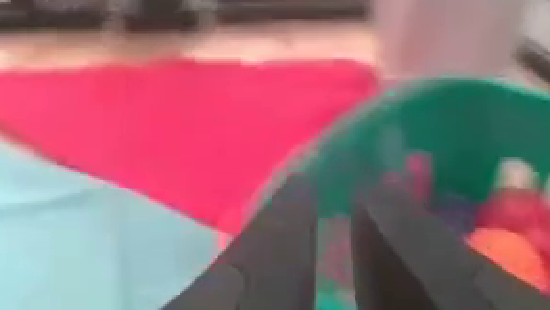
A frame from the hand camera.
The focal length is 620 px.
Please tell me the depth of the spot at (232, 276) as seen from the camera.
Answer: 0.07 m
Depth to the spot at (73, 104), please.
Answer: 0.52 m
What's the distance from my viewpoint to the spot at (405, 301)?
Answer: 0.08 m
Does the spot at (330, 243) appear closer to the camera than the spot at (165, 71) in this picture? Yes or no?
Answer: yes
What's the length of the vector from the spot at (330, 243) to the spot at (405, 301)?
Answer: 0.20 m
